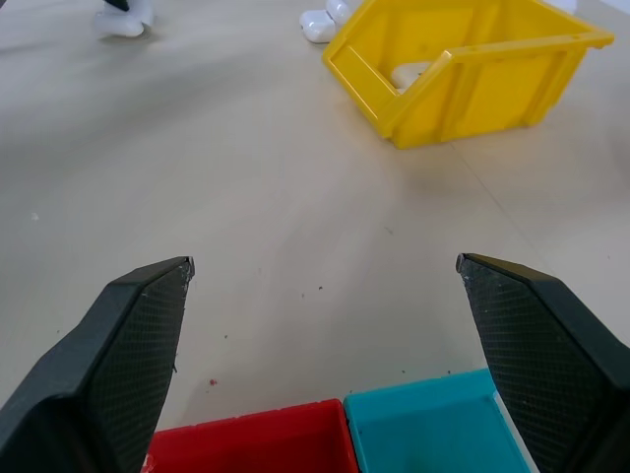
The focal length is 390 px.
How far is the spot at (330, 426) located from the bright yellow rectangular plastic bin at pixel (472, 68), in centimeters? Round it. 23 cm
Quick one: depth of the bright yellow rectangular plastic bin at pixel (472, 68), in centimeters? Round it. 25 cm
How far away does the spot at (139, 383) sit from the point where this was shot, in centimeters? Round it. 7 cm
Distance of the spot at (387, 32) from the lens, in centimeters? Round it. 33 cm
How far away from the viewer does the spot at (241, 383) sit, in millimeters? 175 mm
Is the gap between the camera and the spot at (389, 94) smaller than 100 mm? Nope
